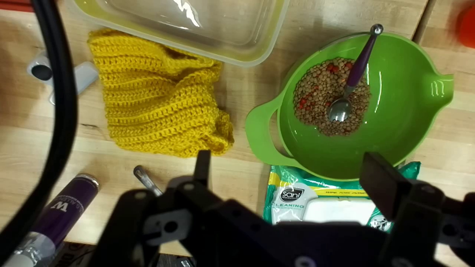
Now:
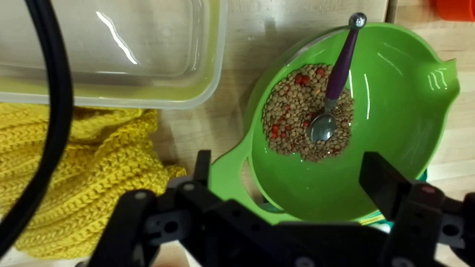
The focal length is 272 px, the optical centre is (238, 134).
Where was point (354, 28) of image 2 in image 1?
[373, 34]
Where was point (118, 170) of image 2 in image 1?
[189, 98]
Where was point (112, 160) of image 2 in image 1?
[187, 90]
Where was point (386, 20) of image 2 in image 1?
[414, 36]
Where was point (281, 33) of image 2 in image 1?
[325, 29]
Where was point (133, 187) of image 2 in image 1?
[195, 113]
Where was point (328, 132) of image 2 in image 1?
[343, 115]
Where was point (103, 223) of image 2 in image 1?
[170, 132]
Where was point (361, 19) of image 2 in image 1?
[379, 29]
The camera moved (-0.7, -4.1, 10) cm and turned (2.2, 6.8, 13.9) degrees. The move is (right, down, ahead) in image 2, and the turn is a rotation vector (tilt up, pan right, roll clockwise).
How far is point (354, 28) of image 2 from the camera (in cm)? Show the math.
In image 1: (373, 34)
Lens distortion: small
With the camera's turn undone = (373, 34) rotated by (-2.2, -6.8, -13.9) degrees = (309, 26)
Disparity in x = 309 - 354 = -45 px
Pixels from centre = 309 - 238 = 71 px
Depth = (focal length * move right - pixels from centre * move ahead) / disparity = (272 * (-0.7) - 71 * 10) / (-45) = (-190.4 - 710) / (-45) = -900.4 / (-45) = 20.0 cm
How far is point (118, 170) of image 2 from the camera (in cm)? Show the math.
In image 1: (189, 98)
Lens distortion: small
With the camera's turn undone = (189, 98) rotated by (-2.2, -6.8, -13.9) degrees = (149, 125)
Disparity in y = 125 - 170 = -45 px
Pixels from centre = 125 - 134 = -9 px
Depth = (focal length * move down - pixels from centre * move ahead) / disparity = (272 * (-4.1) - (-9) * 10) / (-45) = (-1115.2 - (-90)) / (-45) = -1025.2 / (-45) = 22.8 cm
